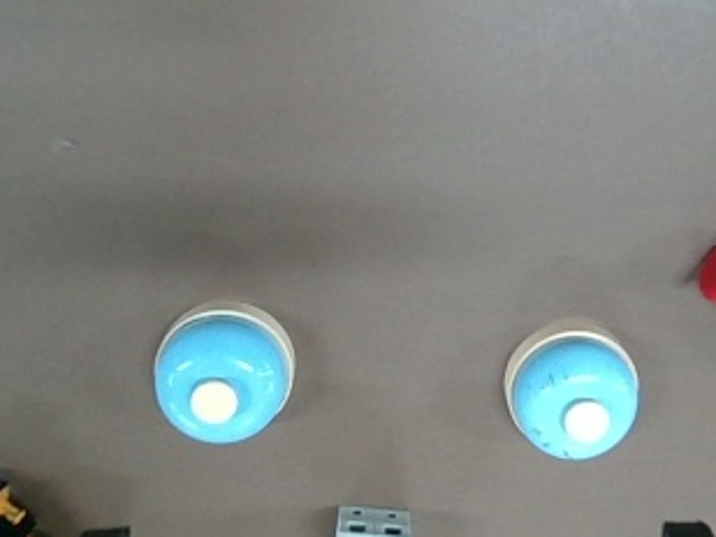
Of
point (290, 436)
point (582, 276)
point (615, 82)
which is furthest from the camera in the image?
point (290, 436)

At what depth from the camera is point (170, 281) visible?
1.408 feet

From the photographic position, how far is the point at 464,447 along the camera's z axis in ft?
1.482

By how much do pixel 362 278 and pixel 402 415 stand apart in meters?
0.073

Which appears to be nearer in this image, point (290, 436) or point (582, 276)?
point (582, 276)

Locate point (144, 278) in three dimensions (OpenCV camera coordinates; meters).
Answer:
(-0.097, 0.004, 0.429)

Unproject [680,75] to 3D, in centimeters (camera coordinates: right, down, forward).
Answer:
(14.7, -8.8, 39.2)

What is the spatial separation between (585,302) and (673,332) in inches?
1.88

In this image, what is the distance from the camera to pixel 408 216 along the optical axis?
417 millimetres

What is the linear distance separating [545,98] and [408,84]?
2.45 inches

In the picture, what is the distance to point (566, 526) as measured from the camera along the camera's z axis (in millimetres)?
464

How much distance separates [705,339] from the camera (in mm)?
431

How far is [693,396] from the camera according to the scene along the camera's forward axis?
44.0 cm

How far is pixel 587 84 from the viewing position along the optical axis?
1.296 ft

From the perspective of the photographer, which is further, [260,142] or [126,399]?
[126,399]

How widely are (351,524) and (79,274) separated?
0.575 ft

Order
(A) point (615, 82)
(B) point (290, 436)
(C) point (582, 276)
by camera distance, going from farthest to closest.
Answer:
1. (B) point (290, 436)
2. (C) point (582, 276)
3. (A) point (615, 82)

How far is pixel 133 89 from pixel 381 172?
4.52 inches

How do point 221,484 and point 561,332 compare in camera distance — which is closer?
point 561,332

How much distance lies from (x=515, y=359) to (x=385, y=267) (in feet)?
0.255

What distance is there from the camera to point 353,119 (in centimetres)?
40.4

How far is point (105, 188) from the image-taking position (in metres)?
0.417

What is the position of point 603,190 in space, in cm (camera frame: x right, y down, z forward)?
(11.5, -3.6, 41.0)
